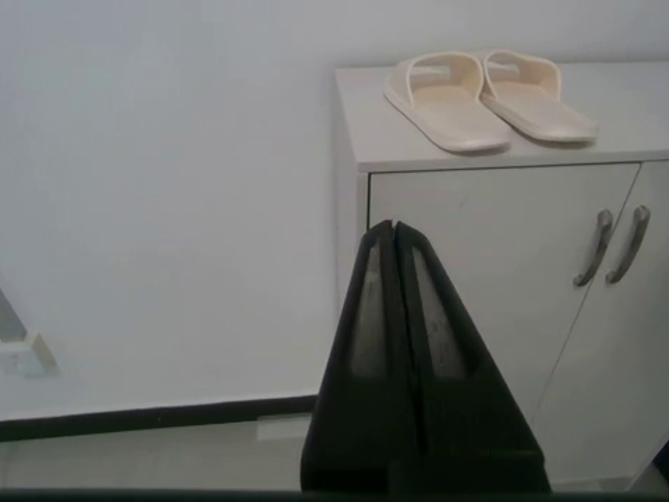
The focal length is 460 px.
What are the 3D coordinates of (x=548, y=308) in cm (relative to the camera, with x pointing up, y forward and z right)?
(-6.2, 47.4, 23.0)

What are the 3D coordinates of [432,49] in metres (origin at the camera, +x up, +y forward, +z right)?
(0.263, 0.583, 0.128)

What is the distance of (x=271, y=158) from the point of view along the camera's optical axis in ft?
2.103

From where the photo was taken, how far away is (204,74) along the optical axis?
57.5 centimetres

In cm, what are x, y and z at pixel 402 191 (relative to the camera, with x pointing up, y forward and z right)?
(4.9, 36.8, 5.5)

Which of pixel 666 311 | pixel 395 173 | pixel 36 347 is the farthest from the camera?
pixel 36 347

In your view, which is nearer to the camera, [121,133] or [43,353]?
[121,133]

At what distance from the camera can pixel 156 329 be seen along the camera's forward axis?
0.793 metres

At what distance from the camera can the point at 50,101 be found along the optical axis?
57.6 cm

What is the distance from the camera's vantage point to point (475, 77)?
0.426m

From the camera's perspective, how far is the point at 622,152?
14.71 inches

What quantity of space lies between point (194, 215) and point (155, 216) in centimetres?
5.5

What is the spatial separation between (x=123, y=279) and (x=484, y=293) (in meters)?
0.560

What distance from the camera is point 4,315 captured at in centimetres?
73.8

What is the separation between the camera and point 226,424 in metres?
0.946

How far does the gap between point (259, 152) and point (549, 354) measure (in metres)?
0.458

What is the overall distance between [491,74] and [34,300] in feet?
2.444

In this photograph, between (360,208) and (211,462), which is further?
(211,462)

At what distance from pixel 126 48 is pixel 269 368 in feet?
1.927

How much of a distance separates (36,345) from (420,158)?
0.744m

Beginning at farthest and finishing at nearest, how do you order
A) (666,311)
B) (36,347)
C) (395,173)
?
(36,347), (666,311), (395,173)

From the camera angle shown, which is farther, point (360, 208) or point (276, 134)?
point (276, 134)

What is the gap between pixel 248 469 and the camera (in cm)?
88.7
